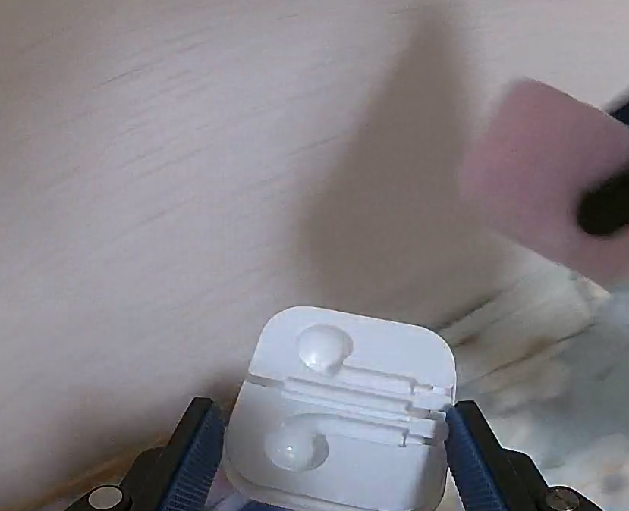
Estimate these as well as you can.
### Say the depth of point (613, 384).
~0.334 meters

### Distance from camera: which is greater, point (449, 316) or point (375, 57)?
point (449, 316)

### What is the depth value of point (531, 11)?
~0.216 meters

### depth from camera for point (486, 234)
~0.306 meters

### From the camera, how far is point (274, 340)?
~0.131 meters

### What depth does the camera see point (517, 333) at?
~0.380 meters

